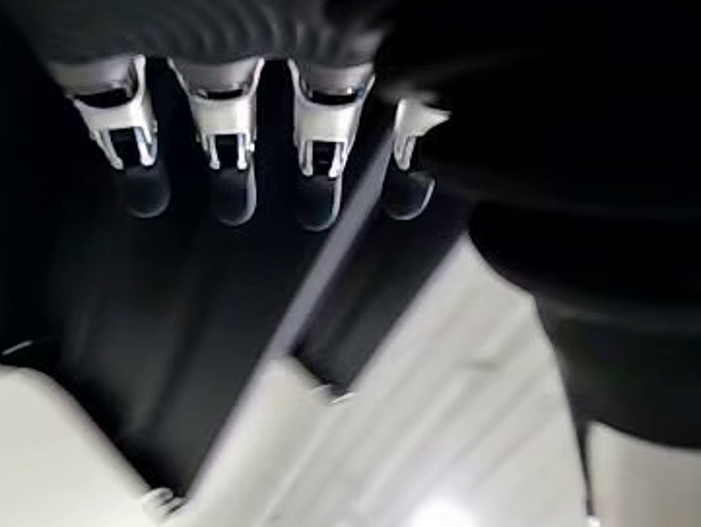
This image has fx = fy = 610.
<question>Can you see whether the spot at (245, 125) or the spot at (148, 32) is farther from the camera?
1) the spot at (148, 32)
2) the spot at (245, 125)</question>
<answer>2</answer>
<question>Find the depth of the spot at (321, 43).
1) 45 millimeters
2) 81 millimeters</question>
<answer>2</answer>
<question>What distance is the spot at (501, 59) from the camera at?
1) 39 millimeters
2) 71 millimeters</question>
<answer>2</answer>
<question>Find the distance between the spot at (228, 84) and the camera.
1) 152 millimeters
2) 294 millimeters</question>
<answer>1</answer>
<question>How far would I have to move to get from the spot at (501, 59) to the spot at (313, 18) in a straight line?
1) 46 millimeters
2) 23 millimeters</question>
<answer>2</answer>
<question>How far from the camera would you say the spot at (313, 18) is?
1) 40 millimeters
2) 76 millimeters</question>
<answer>2</answer>
